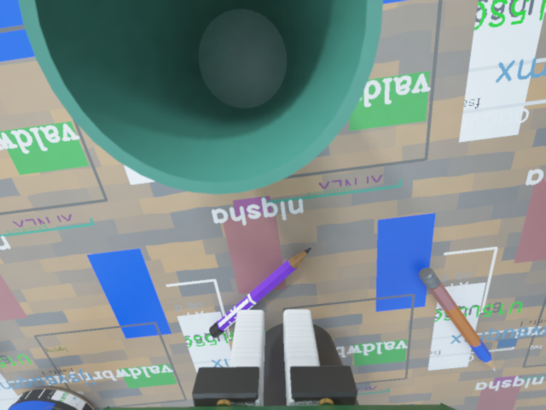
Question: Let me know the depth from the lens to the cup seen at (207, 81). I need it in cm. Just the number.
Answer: 13.4

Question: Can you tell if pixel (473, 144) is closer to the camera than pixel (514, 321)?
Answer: yes

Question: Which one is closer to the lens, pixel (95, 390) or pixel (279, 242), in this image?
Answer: pixel (279, 242)

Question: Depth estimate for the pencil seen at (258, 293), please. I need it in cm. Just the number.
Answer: 18.1

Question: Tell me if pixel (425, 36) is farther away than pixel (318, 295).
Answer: no

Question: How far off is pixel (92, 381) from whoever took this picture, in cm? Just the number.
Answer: 22.4

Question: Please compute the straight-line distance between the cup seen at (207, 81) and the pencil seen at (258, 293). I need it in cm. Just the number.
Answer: 12.8

